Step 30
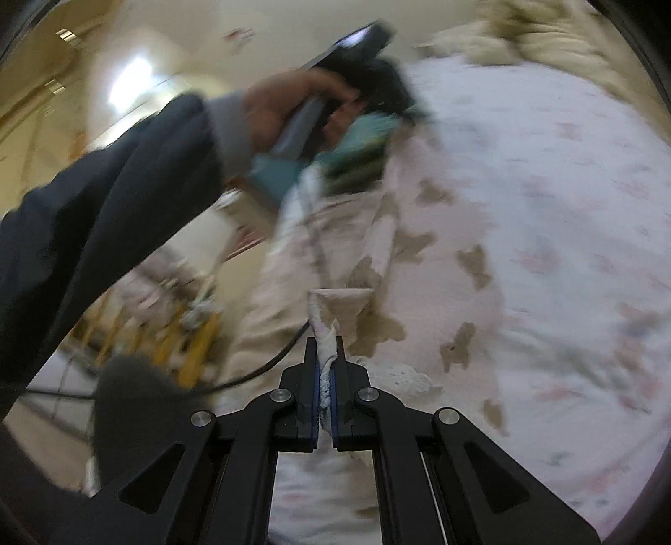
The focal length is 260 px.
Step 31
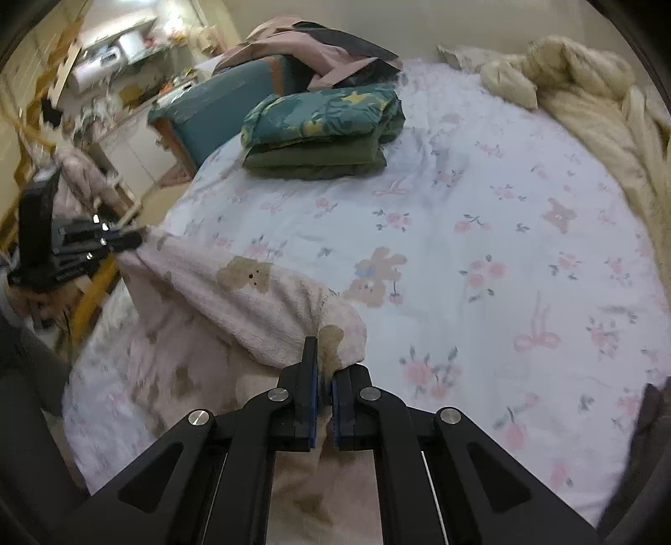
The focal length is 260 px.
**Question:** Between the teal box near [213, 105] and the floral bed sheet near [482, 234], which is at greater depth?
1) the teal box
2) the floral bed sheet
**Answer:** 1

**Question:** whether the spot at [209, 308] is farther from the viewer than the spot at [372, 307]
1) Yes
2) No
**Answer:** 2

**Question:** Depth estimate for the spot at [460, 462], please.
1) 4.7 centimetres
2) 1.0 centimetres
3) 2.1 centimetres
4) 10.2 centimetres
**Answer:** 1

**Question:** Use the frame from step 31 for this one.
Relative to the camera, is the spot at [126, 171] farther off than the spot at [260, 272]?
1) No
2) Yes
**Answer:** 2

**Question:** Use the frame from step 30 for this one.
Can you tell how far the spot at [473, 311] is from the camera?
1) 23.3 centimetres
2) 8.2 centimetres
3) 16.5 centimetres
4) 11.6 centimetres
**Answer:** 1

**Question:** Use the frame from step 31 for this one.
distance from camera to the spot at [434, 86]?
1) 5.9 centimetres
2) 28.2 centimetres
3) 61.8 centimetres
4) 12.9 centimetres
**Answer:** 3

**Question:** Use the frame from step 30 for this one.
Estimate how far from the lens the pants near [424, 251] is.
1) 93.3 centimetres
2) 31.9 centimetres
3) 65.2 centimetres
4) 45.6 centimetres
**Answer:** 2

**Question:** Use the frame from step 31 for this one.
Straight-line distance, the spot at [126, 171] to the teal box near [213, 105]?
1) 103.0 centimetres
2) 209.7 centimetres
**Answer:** 2

